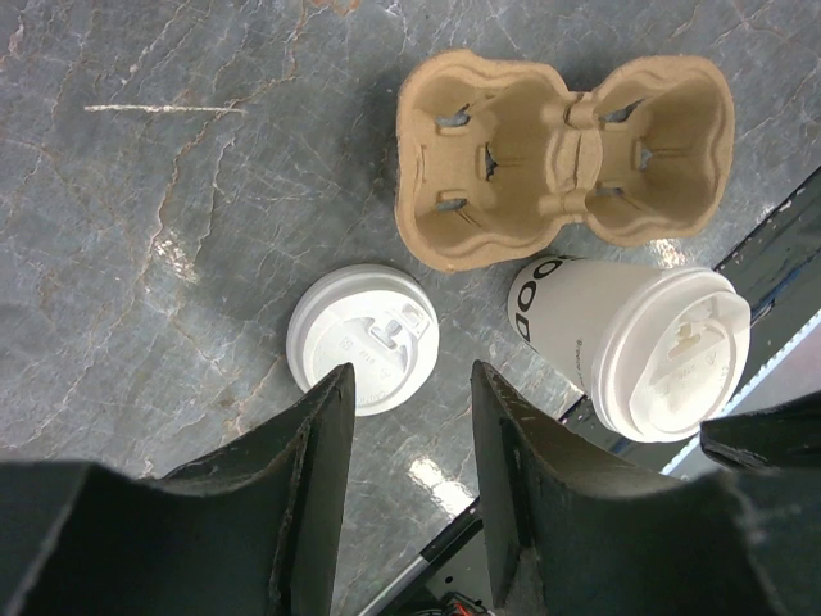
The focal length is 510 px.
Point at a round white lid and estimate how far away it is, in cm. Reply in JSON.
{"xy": [366, 315], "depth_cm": 27.6}
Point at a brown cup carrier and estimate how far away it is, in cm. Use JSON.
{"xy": [511, 157], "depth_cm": 28.5}
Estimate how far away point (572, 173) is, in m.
0.27
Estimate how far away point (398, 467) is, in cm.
33.8
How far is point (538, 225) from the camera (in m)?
0.28
